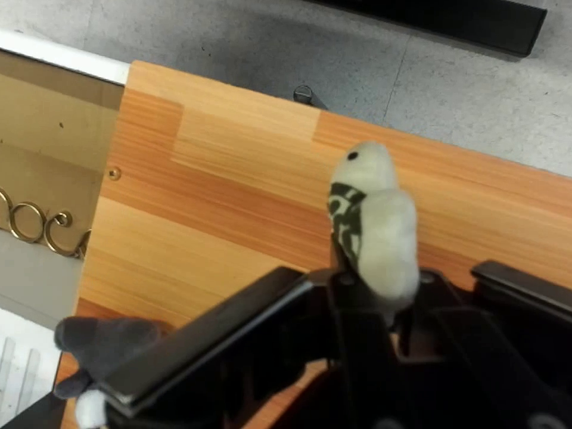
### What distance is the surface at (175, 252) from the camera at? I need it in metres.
About 0.240 metres.

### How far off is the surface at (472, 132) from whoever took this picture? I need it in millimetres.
About 734 millimetres.

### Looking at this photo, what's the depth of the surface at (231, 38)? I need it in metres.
About 0.807 metres.

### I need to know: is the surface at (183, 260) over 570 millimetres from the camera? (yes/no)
No.

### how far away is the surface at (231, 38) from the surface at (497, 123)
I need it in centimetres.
About 49.1 centimetres.

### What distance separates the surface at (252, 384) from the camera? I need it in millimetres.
About 107 millimetres.

